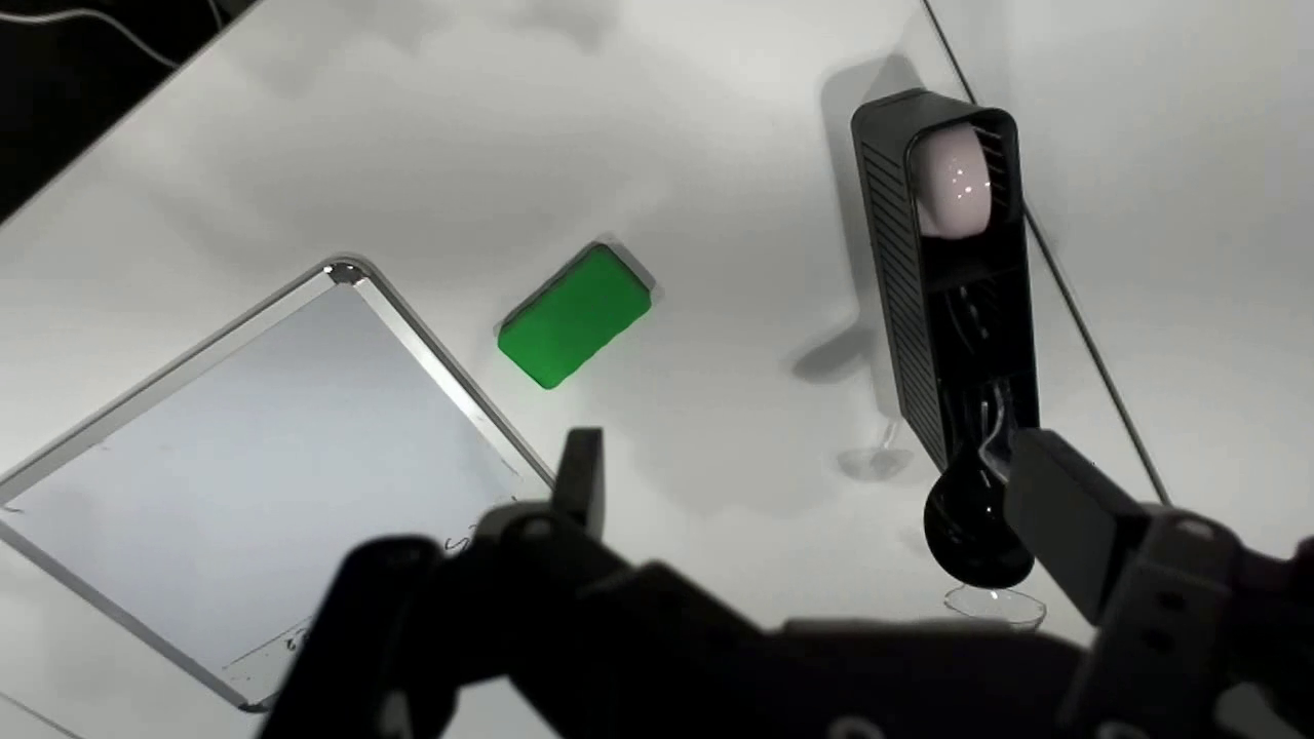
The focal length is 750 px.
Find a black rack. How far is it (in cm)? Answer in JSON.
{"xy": [894, 282], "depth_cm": 50.2}
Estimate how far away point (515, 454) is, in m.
0.587
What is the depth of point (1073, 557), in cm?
13.6
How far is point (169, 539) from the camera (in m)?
0.590
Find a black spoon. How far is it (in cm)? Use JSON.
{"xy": [975, 527], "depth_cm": 40.8}
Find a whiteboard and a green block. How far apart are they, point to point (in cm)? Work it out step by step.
Whiteboard: pixel (278, 440), depth ~ 56.0 cm
Green block: pixel (575, 315), depth ~ 52.7 cm
Gap across the image ~ 24.2 cm
Depth gap = 56.0 - 52.7 = 3.3 cm
Distance = sqrt(gap across the image**2 + depth gap**2) = sqrt(24.2**2 + 3.3**2) = 24.4 cm
